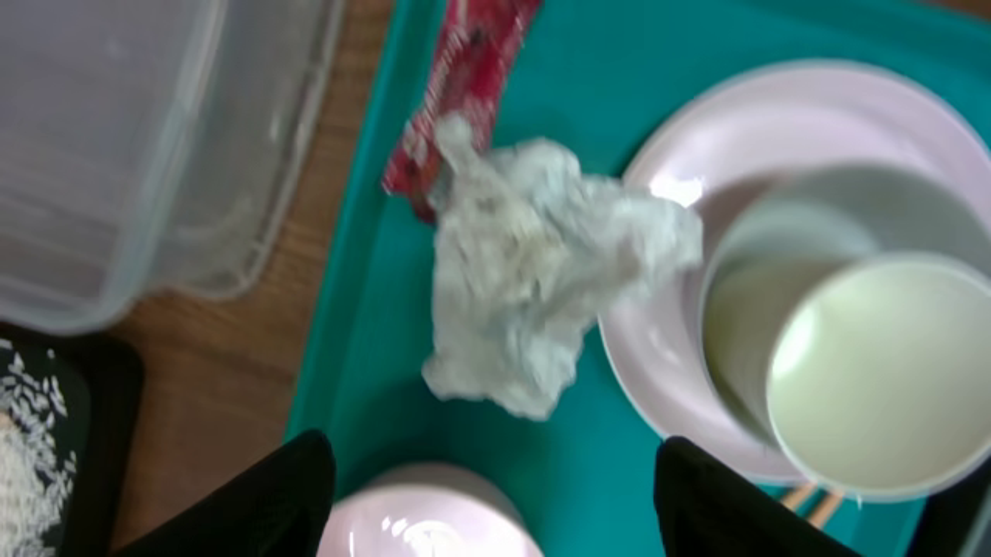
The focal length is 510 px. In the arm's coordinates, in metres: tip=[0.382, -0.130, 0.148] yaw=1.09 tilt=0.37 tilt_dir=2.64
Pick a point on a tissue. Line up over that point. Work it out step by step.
Tissue: pixel (559, 242)
Where the gripper would land: (492, 349)
Error right in the image ≈ 0.027 m
Error up in the image ≈ 0.040 m
Image right, in the arm's axes = (cos(yaw), sin(yaw)) = (cos(1.09), sin(1.09)) = (0.462, 0.887)
Image up, in the arm's axes = (-sin(yaw), cos(yaw)) = (-0.887, 0.462)
Move = error right · image right + error up · image up = 0.027 · (0.462, 0.887) + 0.040 · (-0.887, 0.462) = (-0.023, 0.042) m
Target = tip + move = (0.382, -0.130) + (-0.023, 0.042) = (0.359, -0.088) m
Distance to move = √((-0.023)² + 0.042²) = 0.048 m
Already lined up (within 0.02 m)? 0.048 ≥ 0.02, so no
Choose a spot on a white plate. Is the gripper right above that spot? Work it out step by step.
White plate: pixel (799, 115)
Where the gripper would land: (492, 349)
Error right in the image ≈ 0.135 m
Error up in the image ≈ 0.098 m
Image right, in the arm's axes = (cos(yaw), sin(yaw)) = (cos(1.09), sin(1.09)) = (0.462, 0.887)
Image up, in the arm's axes = (-sin(yaw), cos(yaw)) = (-0.887, 0.462)
Move = error right · image right + error up · image up = 0.135 · (0.462, 0.887) + 0.098 · (-0.887, 0.462) = (-0.025, 0.165) m
Target = tip + move = (0.382, -0.130) + (-0.025, 0.165) = (0.357, 0.035) m
Distance to move = √((-0.025)² + 0.165²) = 0.167 m
Lined up (within 0.02 m)? 0.167 ≥ 0.02, so no
